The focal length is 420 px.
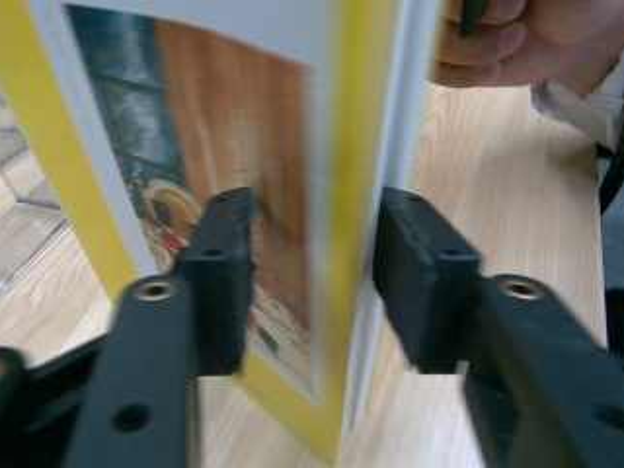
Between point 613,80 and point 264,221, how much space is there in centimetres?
23.2

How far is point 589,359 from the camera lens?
0.191ft

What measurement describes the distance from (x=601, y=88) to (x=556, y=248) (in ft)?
0.301

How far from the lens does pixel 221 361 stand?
0.082m

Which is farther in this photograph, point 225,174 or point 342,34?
point 225,174

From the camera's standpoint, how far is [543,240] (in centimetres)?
25.4

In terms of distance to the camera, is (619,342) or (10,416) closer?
(10,416)

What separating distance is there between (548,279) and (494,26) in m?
0.133

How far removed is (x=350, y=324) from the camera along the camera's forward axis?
10.6cm

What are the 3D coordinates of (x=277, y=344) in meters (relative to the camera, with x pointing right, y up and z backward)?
(-0.012, -0.038, -0.146)

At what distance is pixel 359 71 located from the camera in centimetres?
7.3

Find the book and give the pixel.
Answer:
(264,147)

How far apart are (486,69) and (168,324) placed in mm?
195

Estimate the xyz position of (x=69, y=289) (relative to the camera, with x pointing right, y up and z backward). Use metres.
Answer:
(-0.137, -0.031, -0.228)

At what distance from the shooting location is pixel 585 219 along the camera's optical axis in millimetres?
268

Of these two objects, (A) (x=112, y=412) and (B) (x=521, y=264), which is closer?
(A) (x=112, y=412)

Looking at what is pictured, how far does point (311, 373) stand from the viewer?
5.58 inches

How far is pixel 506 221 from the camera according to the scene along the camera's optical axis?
10.47 inches
